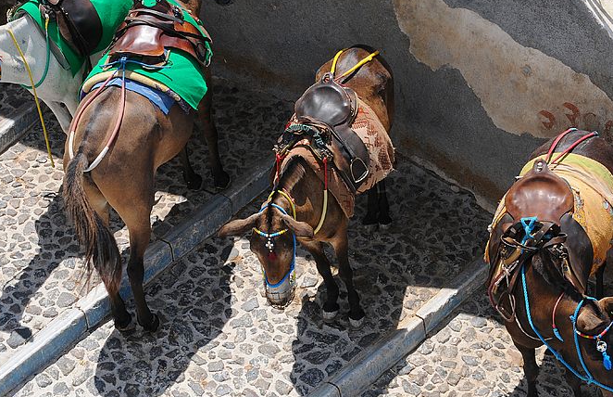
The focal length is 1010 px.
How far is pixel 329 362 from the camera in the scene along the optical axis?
785cm

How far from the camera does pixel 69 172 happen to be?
7323 mm

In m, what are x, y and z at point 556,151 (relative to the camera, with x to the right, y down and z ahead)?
(1.87, -0.35, 7.57)

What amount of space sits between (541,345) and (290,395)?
191 centimetres

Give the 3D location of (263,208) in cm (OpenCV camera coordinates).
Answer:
(-31, 7, 716)

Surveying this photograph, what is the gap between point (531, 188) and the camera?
6.96 metres

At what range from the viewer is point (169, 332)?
26.7 feet

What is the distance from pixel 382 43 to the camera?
8.96m

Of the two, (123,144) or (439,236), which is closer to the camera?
(123,144)

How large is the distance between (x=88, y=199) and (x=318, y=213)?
5.56 ft

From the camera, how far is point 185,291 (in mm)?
8454

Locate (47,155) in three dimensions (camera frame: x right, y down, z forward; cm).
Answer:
(-249, -41, 970)

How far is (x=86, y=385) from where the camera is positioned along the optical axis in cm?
774

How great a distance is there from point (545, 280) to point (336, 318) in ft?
6.93

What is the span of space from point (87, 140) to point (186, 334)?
70.9 inches

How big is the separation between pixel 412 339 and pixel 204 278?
1.84m

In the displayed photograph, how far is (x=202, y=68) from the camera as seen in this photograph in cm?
858

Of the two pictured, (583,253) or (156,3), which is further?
(156,3)

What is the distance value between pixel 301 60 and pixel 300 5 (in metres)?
0.59

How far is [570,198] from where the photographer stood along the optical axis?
6834mm

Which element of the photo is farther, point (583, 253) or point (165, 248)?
point (165, 248)
